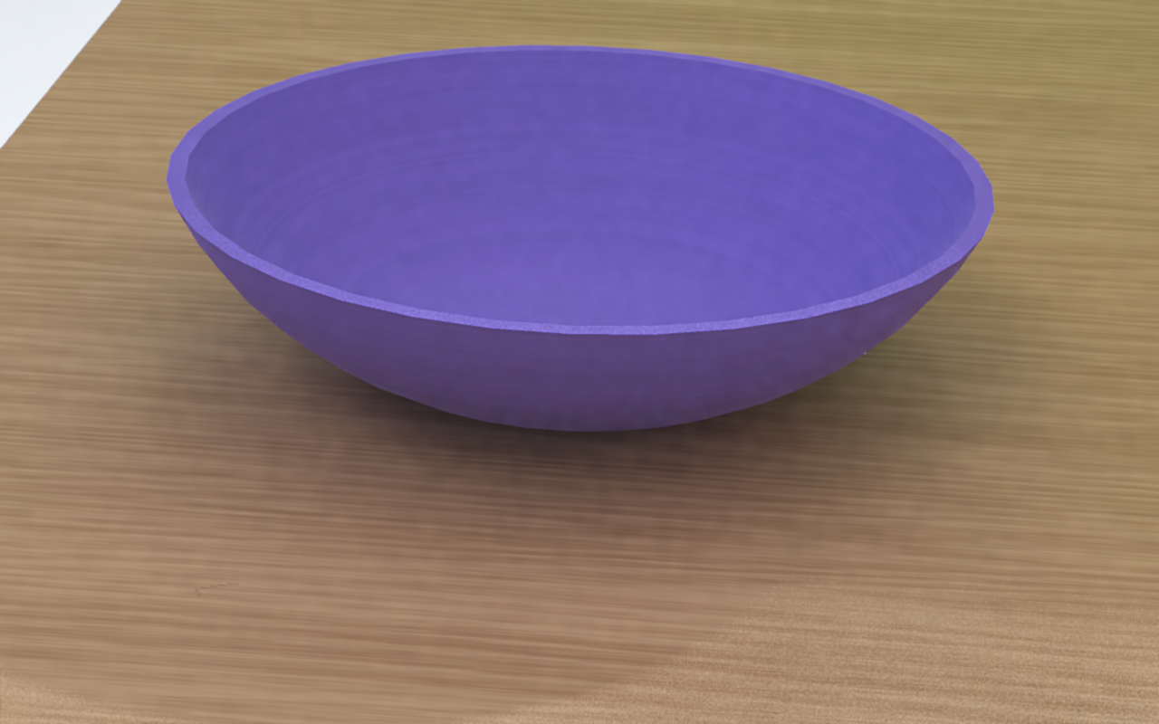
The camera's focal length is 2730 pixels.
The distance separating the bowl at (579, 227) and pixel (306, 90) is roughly six centimetres.
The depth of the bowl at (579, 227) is fifty centimetres.
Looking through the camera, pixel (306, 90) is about forty-nine centimetres away.
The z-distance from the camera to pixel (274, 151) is forty-eight centimetres.
